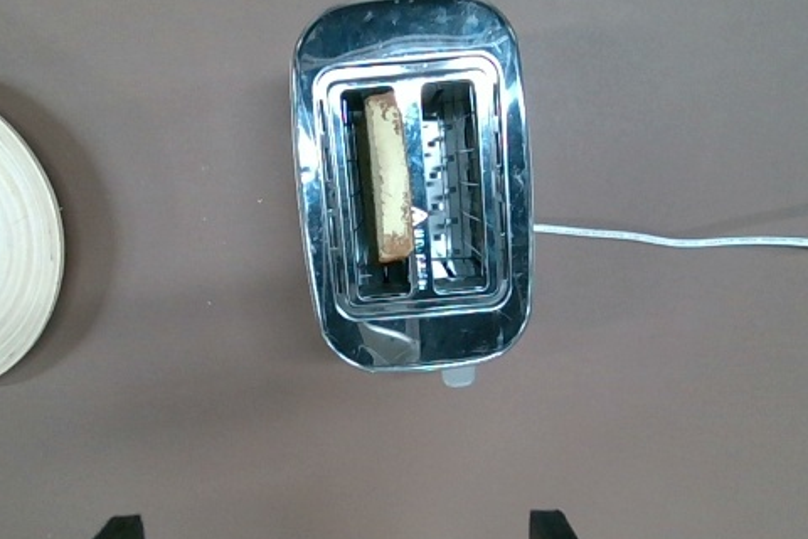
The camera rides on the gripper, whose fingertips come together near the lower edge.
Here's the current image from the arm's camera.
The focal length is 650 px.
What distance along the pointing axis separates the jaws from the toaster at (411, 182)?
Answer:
Something like 0.277 meters.
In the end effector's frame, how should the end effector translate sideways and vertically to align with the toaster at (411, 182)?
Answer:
The gripper should go 0.034 meters right and 0.097 meters up.
